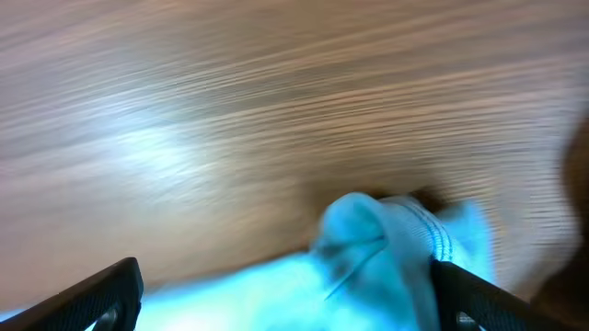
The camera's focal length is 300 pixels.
Identify whichever of the spot at (x=511, y=110) and the spot at (x=120, y=316) lies farther from the camera. The spot at (x=511, y=110).
Verify: the spot at (x=466, y=25) has smaller depth from the camera than the spot at (x=179, y=175). Yes.
Tell me how far into the scene the spot at (x=259, y=146) sits, measured from the camera. No need to be exact. Approx. 158 mm.
How far are the spot at (x=179, y=175) and the spot at (x=511, y=110) from each other? No need to be exact. Approx. 169 mm.
what is distance of the spot at (x=529, y=18) to the camera
No need to be exact. Approx. 126 mm.
How far is the spot at (x=222, y=124) from me, looking through this camera? No need to be exact. Approx. 160 mm.
Estimate the real-world distance between the spot at (x=466, y=25) and the spot at (x=222, y=124). No need to be exact. Approx. 125 mm.
